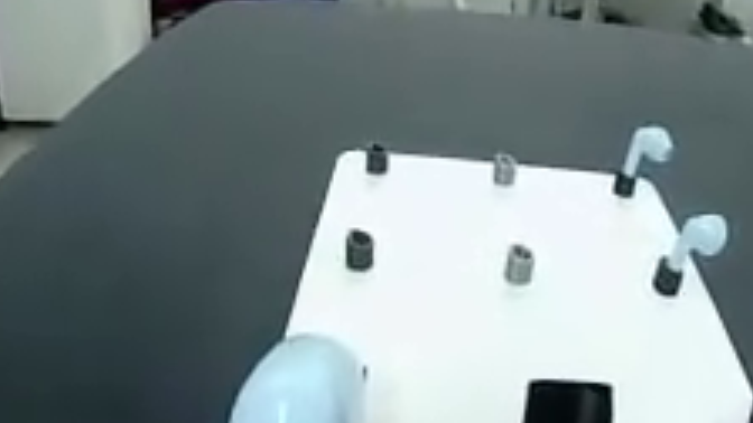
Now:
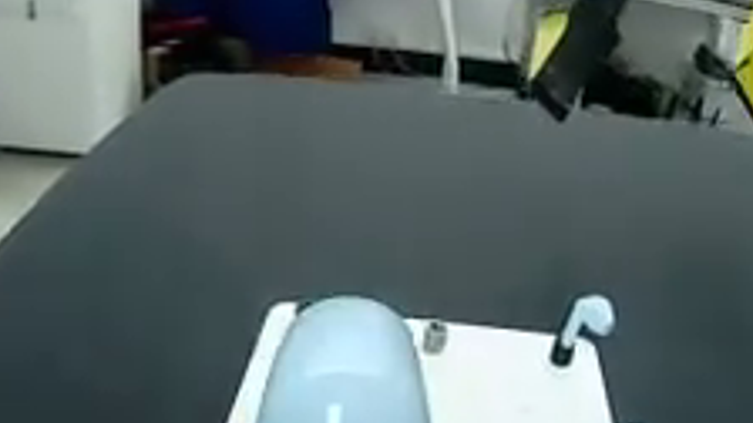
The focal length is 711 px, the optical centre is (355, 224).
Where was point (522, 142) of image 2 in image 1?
[554, 45]
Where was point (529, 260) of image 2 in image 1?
[577, 129]
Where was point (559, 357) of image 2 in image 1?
[623, 188]
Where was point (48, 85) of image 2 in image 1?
[61, 56]
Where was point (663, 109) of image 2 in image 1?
hidden
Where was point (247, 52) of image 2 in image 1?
hidden
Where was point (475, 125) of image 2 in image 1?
[507, 33]
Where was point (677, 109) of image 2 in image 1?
hidden
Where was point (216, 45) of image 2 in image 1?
hidden
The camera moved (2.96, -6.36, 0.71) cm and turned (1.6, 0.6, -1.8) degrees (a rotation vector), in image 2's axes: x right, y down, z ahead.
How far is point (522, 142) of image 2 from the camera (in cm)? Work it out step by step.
In image 1: (554, 45)
Lens distortion: too large to triangulate
Estimated depth: about 57.7 cm
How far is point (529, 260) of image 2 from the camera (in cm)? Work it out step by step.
In image 1: (577, 129)
Lens distortion: too large to triangulate
Estimated depth: about 41.3 cm
